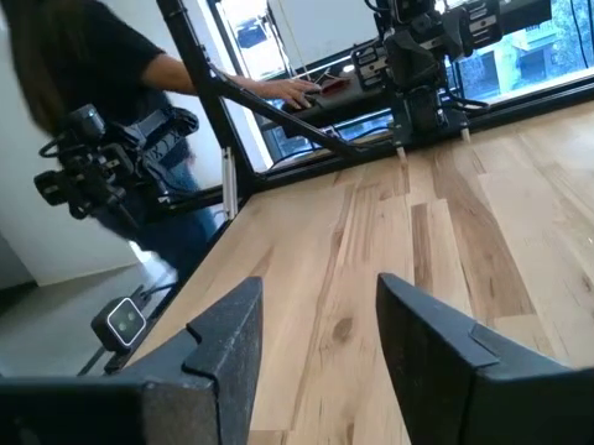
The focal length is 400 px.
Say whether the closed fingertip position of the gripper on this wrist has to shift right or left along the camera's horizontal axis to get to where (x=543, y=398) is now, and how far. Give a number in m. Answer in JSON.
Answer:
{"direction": "right", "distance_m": 0.023}

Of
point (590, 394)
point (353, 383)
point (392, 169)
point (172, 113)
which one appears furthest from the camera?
point (172, 113)

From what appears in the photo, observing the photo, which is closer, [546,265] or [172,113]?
[546,265]

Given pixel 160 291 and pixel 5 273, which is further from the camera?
pixel 5 273

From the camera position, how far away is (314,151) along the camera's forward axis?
86.0 centimetres

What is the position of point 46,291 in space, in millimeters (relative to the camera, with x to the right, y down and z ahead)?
(-1828, 501, 2841)

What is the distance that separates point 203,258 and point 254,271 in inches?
5.21

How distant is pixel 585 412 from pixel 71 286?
320.9 centimetres

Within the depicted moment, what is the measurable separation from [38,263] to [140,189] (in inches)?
103.72

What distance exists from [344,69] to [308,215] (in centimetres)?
81.3

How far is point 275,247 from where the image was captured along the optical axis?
1.869 feet

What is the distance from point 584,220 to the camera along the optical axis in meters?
0.384

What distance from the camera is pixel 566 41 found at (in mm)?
2821

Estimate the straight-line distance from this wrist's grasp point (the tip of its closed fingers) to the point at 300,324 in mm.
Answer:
297

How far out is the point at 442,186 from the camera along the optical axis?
0.553 metres

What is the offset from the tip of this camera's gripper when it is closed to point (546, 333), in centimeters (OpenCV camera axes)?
(16.9, 5.9, 17.8)

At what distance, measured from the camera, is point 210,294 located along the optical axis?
51.3 cm

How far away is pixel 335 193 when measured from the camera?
67.2cm

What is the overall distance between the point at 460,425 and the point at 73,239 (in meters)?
3.170

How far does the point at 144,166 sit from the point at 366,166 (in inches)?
18.15

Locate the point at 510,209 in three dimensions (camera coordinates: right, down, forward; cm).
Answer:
(23.2, -1.4, 44.5)

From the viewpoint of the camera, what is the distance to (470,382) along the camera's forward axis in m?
0.062

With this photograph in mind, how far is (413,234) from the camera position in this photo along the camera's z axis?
469 mm

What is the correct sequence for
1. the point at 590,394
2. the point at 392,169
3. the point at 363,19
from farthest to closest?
the point at 363,19 → the point at 392,169 → the point at 590,394

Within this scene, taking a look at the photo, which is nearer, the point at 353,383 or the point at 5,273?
the point at 353,383

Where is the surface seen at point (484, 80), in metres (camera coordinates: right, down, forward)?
(1.403, -1.063, 3.057)

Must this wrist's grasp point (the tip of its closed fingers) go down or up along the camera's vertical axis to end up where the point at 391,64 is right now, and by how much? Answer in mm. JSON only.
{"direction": "up", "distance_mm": 226}
